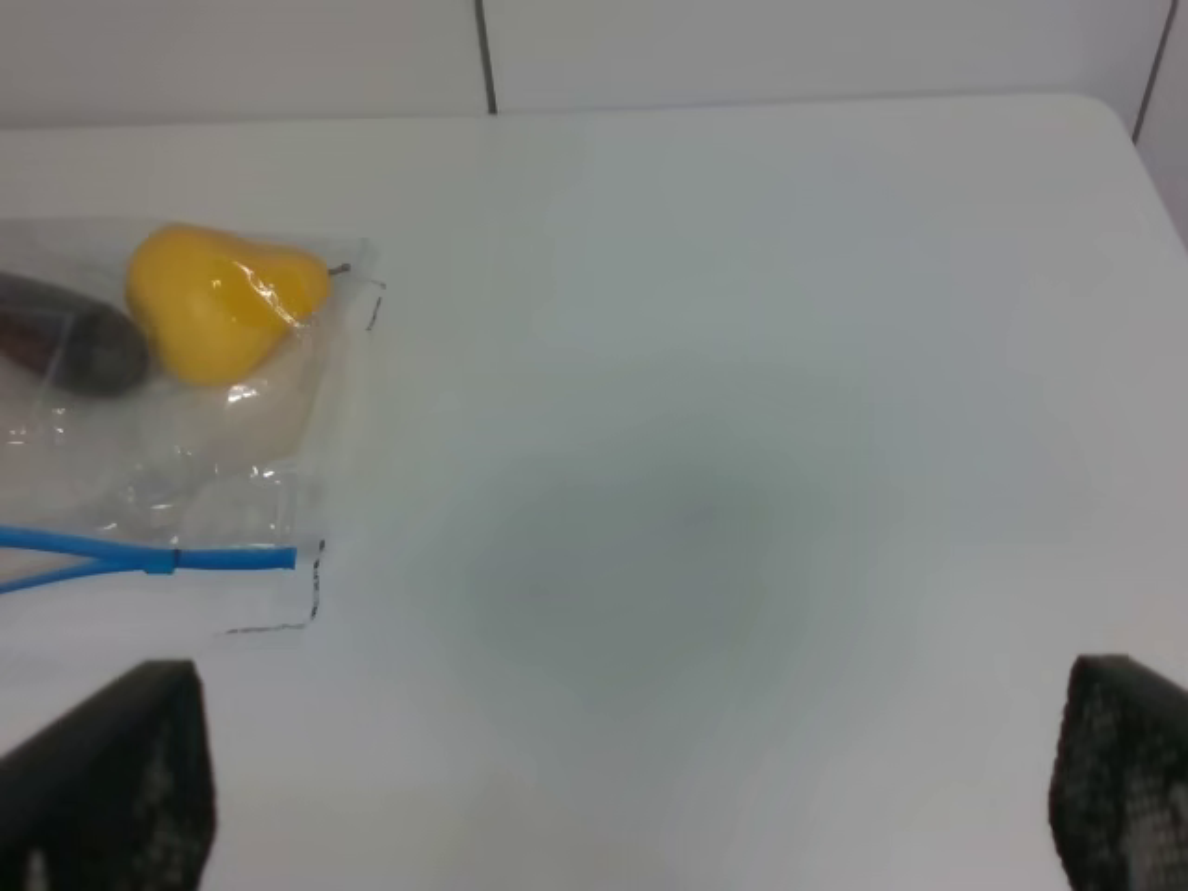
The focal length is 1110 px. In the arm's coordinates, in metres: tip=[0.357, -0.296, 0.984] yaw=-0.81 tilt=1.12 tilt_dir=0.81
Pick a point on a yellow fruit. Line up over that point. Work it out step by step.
Yellow fruit: at (216, 297)
Where the gripper would land: below the picture
Gap right in the picture ≈ -0.190 m
Gap up in the picture ≈ 0.323 m
Picture right, in the arm's axes = (cos(yaw), sin(yaw)) = (cos(-0.81), sin(-0.81)) = (0.689, -0.724)
Picture up, in the arm's axes = (-sin(yaw), cos(yaw)) = (0.724, 0.689)
Move = gap right * picture right + gap up * picture up = -0.190 * (0.689, -0.724) + 0.323 * (0.724, 0.689) = (0.103, 0.360) m
Goal = tip + move = (0.357, -0.296) + (0.103, 0.360) = (0.460, 0.064) m
Distance to move = sqrt(0.103^2 + 0.360^2) = 0.374 m
Lined up already (within 0.02 m)? 0.374 >= 0.02, so no
